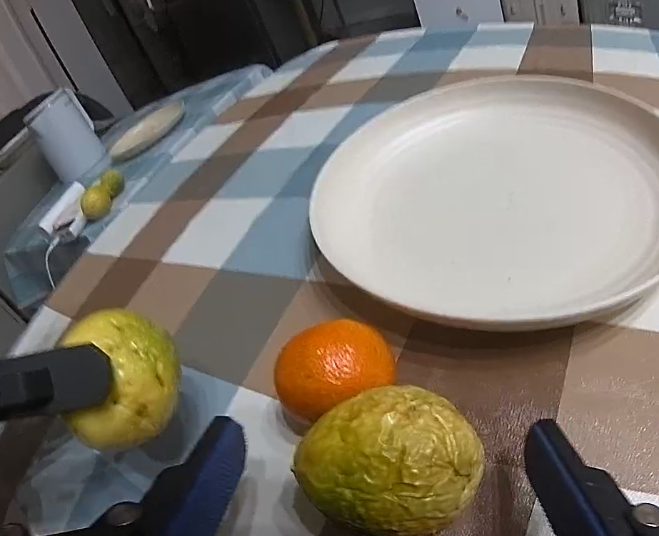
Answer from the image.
distance from camera to point 500,155? Reply in plain English.

Roughly 21.8 centimetres from the viewpoint.

Farther one, point 125,252 or the white kettle? Reply in plain English. Answer 'unknown' if you can't see it.

The white kettle is deeper.

Locate the orange and estimate the distance from the camera (centimeters). Answer 'unknown' if you can't see it.

335,367, 13.2 centimetres

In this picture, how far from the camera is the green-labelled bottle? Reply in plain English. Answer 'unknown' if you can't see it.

unknown

I want to know how far the cream plate at 513,199 is from the camera. Reply in plain English. Answer 'unknown' if you can't see it.

It's about 19.2 centimetres away.

Report the depth value at point 642,414. Reply in plain English.

That's 10.8 centimetres.

